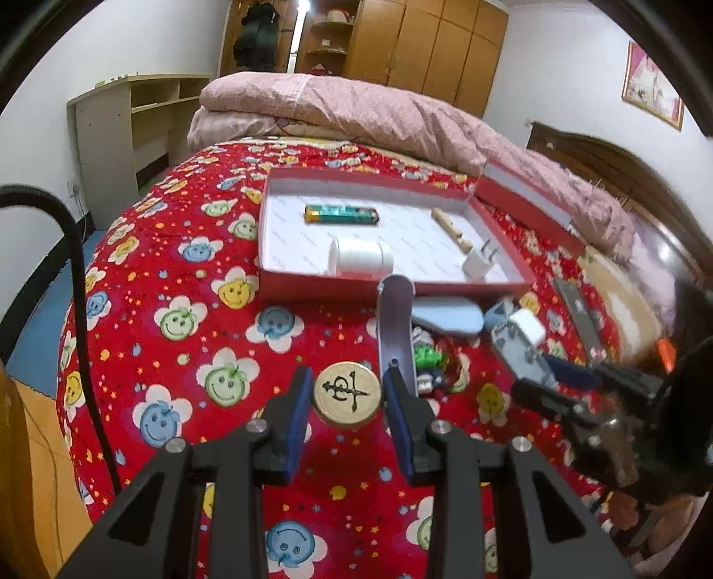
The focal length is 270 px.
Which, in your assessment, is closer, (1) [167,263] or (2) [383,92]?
(1) [167,263]

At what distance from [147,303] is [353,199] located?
0.829 ft

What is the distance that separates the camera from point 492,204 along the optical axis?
46.9cm

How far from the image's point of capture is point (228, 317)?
0.600ft

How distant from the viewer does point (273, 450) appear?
0.236ft

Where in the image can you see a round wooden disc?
(346, 394)

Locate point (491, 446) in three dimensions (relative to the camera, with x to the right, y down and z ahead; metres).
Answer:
(0.046, 0.045, 0.069)

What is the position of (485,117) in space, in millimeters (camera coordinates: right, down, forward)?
(1607, -2142, 2262)

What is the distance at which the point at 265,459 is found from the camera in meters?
0.07

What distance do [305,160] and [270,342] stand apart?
382 millimetres

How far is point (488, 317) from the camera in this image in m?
0.22

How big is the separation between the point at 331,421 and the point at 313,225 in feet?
0.67

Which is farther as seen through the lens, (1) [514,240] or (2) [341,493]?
(1) [514,240]

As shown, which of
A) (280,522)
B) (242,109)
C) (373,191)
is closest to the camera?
(280,522)

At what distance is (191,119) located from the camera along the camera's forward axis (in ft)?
4.72

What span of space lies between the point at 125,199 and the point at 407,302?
1413 millimetres

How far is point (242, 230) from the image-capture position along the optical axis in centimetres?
23.4

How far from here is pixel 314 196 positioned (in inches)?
11.94
